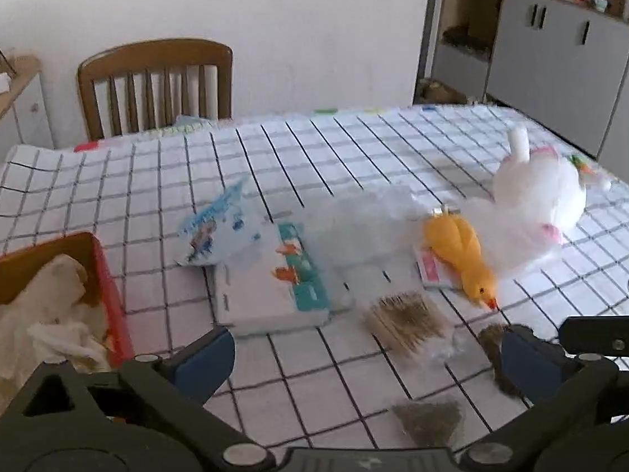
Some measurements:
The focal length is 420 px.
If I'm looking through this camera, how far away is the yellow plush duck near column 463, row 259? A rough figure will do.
The yellow plush duck near column 463, row 259 sits about 36 cm away.

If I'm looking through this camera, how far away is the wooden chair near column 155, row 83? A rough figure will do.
The wooden chair near column 155, row 83 sits about 102 cm away.

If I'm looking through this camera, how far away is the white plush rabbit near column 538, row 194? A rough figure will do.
The white plush rabbit near column 538, row 194 sits about 40 cm away.

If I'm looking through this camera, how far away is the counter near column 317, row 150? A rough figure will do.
The counter near column 317, row 150 sits about 55 cm away.

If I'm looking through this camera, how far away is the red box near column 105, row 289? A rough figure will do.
The red box near column 105, row 289 sits about 24 cm away.

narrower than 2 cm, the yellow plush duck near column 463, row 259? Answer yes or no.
No.

